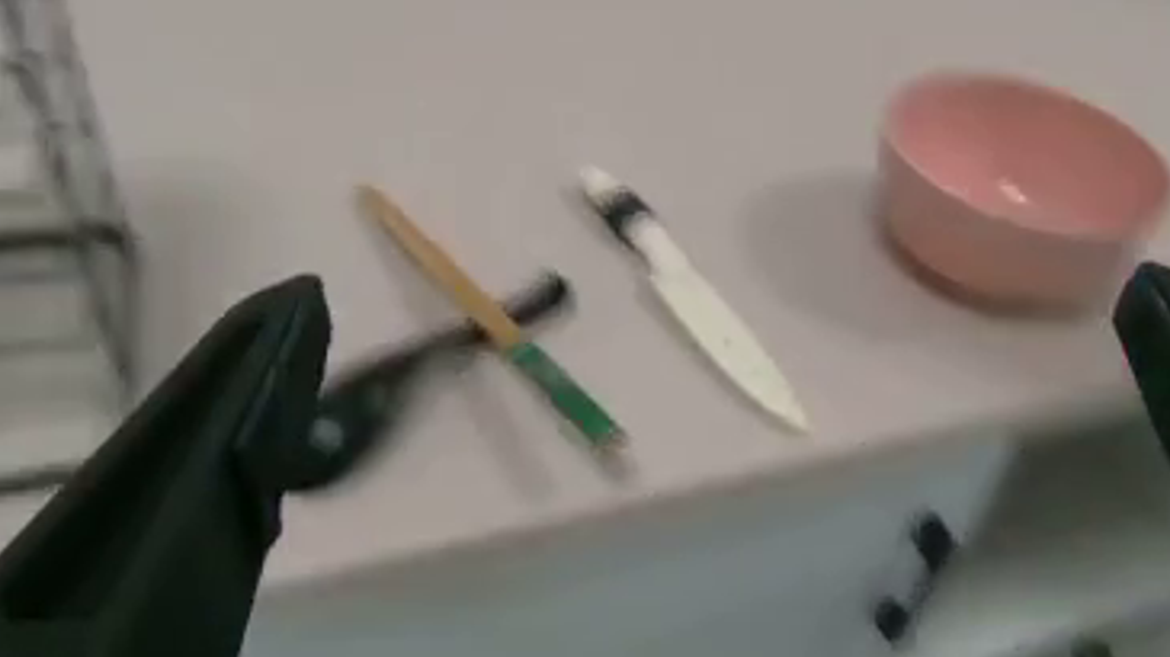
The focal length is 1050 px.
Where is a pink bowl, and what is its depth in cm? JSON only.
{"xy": [1027, 184], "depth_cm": 58.6}
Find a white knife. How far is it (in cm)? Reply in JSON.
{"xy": [713, 325], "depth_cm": 48.8}
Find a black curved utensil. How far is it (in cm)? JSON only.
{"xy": [363, 399], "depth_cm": 40.5}
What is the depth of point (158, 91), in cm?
59.2
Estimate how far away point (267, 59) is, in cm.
63.1
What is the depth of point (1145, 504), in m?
0.948
